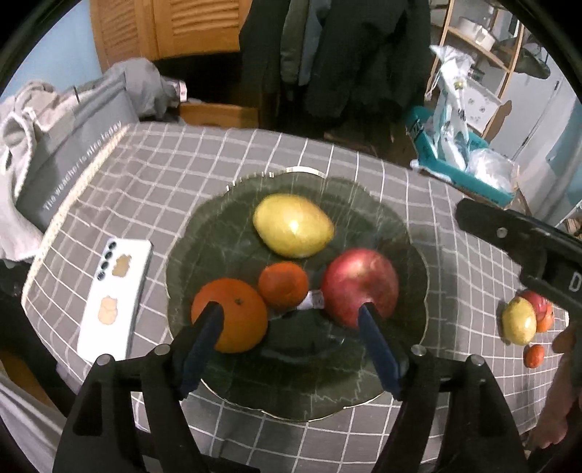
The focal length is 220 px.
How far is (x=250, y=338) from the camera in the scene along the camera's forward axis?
0.166 metres

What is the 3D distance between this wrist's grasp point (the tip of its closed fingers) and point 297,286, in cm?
6.7

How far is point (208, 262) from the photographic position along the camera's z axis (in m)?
0.220

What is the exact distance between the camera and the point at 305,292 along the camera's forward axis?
0.203 metres

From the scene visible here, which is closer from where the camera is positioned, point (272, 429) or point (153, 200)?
point (272, 429)

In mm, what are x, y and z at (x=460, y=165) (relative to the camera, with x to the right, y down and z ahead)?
(450, -210, 432)

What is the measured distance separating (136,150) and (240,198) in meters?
0.245

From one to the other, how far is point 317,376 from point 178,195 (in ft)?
0.921

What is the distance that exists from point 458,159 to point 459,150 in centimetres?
3.3

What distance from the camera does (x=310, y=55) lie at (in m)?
0.362

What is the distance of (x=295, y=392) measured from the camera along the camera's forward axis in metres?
0.175

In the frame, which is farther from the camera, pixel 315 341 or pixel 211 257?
pixel 211 257

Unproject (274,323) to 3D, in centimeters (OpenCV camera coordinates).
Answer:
(-1.5, 7.7, 21.1)

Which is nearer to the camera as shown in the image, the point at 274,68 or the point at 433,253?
the point at 433,253

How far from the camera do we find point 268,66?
0.413m

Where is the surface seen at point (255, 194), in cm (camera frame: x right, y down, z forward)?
(-3.8, -5.8, 24.6)

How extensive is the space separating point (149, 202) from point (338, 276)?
0.883 ft

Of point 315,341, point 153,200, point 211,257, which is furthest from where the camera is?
point 153,200

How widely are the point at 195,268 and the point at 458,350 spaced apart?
30.9cm

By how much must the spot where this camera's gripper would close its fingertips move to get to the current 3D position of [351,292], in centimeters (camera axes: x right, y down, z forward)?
(4.9, 0.2, 3.8)

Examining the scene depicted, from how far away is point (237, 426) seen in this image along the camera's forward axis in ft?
0.482

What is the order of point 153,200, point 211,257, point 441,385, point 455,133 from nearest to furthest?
point 441,385, point 211,257, point 153,200, point 455,133

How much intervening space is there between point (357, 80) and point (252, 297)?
0.592 m

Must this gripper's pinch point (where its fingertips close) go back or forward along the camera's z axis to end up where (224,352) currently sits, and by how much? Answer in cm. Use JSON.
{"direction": "forward", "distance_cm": 3.2}

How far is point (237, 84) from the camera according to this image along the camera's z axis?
654 millimetres

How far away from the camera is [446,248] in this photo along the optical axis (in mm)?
242

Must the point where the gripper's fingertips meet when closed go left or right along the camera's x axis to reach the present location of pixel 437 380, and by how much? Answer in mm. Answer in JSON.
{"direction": "right", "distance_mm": 49}
